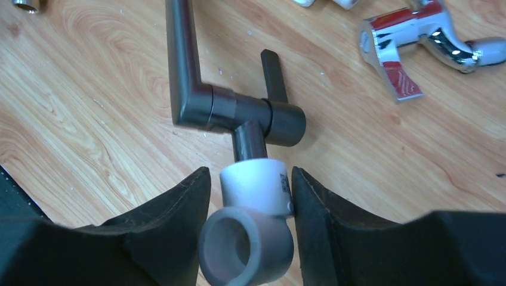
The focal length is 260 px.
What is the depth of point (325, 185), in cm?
19.4
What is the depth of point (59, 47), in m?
0.25
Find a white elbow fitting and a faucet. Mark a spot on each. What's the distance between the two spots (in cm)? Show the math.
White elbow fitting: pixel (252, 193), depth ~ 12.3 cm
Faucet: pixel (417, 24), depth ~ 16.5 cm
Difference in the image plane ~ 14.8 cm
Depth difference = 16.5 - 12.3 = 4.2 cm
Straight-line distance = sqrt(difference in the image plane**2 + depth difference**2) = sqrt(14.8**2 + 4.2**2) = 15.4 cm
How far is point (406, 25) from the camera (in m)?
0.17
